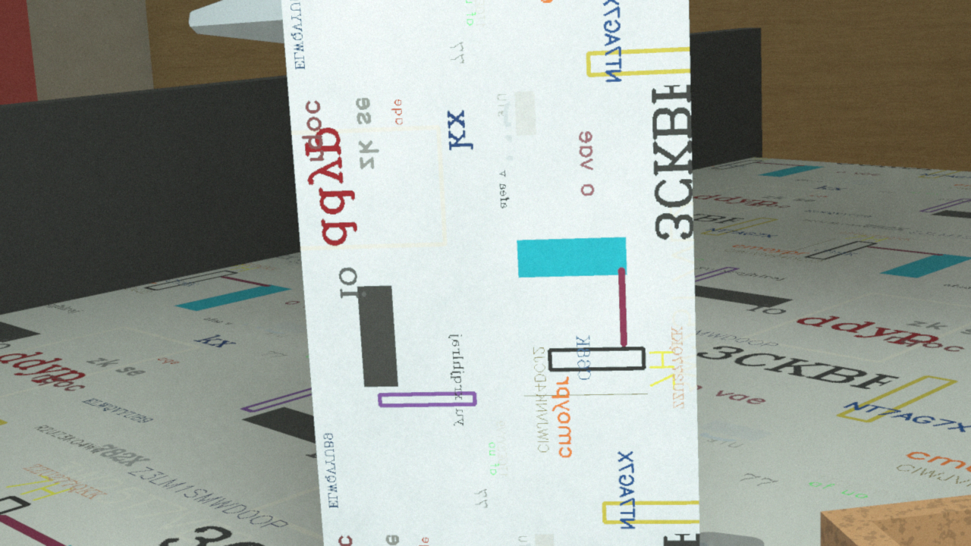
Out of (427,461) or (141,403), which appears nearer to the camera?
(427,461)

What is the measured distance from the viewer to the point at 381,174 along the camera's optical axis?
26.2 centimetres

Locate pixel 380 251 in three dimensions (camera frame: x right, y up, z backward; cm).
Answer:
(-2.0, 0.4, -26.5)

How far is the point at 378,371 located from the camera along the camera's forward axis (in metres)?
0.270

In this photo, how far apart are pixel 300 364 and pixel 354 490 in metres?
0.345

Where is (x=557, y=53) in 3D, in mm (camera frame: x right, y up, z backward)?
(13, 39, -254)

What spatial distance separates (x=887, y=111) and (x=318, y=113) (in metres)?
3.532

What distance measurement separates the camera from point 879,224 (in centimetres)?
86.6

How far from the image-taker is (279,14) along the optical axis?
467mm

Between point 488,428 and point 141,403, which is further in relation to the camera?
point 141,403

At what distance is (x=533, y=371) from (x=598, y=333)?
0.047 ft

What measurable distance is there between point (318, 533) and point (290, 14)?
0.687 ft

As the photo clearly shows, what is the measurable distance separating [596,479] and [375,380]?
0.046 meters

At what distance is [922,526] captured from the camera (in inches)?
8.74

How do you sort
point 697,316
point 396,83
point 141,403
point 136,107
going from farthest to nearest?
1. point 136,107
2. point 697,316
3. point 141,403
4. point 396,83

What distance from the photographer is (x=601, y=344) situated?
0.867 ft

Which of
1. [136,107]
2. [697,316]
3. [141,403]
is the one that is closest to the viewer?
[141,403]

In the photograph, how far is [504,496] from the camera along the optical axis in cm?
27.3

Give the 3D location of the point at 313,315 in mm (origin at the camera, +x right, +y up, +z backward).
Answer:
(-32, -8, -269)

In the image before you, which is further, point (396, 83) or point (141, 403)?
point (141, 403)

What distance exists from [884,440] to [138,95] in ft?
1.545

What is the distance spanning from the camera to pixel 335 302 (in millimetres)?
268

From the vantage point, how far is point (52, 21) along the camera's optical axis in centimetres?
403.8
